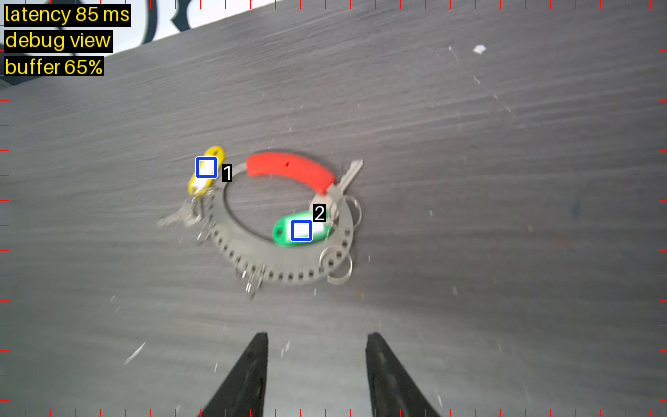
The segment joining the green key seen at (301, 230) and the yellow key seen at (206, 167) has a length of 4 inches.
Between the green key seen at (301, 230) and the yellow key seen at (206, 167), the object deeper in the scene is the yellow key.
